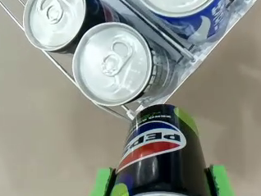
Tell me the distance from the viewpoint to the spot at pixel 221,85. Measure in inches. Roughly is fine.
11 in.

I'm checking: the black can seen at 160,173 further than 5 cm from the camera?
Yes

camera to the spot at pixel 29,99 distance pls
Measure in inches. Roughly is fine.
Depth: 14 in.

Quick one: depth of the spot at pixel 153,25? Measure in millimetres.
Roughly 295 mm from the viewpoint.

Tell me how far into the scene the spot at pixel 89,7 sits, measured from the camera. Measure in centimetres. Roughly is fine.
About 19 cm from the camera.

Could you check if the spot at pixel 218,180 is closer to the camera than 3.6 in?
No

